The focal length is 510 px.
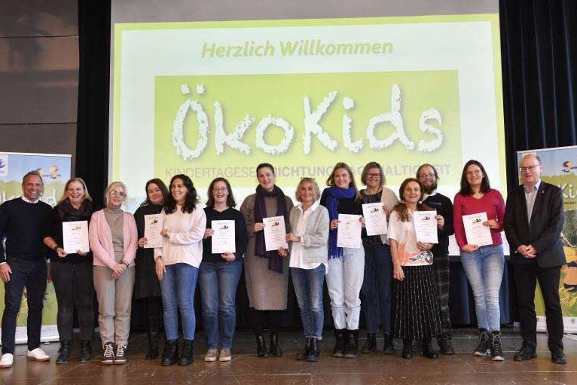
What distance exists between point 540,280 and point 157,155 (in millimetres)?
4031

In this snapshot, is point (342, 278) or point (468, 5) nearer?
point (342, 278)

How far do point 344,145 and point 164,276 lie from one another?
2.60 metres

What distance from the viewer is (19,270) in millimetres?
4219

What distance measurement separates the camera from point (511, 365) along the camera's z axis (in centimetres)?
379

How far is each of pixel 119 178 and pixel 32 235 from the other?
160 centimetres

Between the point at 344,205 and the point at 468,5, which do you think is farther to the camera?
the point at 468,5

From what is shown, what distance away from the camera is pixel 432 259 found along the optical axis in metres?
4.14

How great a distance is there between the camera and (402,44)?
19.3 ft

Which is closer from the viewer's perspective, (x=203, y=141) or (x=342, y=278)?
(x=342, y=278)

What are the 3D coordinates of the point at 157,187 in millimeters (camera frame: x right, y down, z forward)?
(-1115, -45, 4403)

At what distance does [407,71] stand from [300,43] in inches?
50.1

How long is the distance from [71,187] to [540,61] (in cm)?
532

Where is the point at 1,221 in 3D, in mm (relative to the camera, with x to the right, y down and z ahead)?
(-2366, 243, 4267)

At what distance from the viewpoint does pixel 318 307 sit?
4.05m

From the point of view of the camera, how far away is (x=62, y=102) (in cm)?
639

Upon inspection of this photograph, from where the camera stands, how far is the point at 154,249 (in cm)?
421

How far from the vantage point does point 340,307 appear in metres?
4.10

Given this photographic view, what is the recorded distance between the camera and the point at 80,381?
3.57 meters

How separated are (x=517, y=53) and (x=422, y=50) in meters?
1.21

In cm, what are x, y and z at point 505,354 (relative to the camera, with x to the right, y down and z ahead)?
(179, 134, 423)
